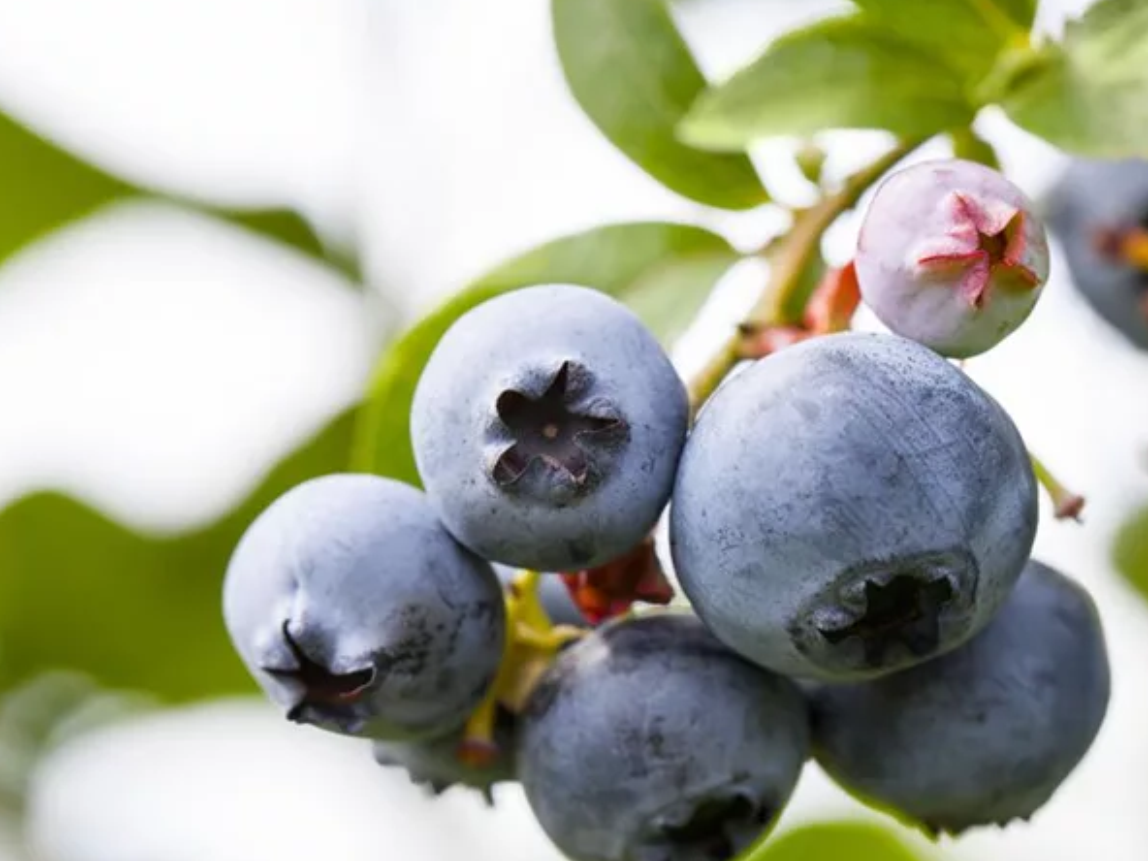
Q: width of the berry stem at pixel (792, 270)?
A: approximately 0.2 centimetres
Q: Need depth of the berry stem at pixel (792, 270) from the camera.
A: approximately 14.1 centimetres
Q: I'd like to know the width of the blueberry at pixel (850, 509).
A: approximately 1.6 centimetres
Q: Determine the distance from the blueberry at pixel (850, 509) to the blueberry calyx crown at pixel (896, 617).
A: approximately 0.6 centimetres
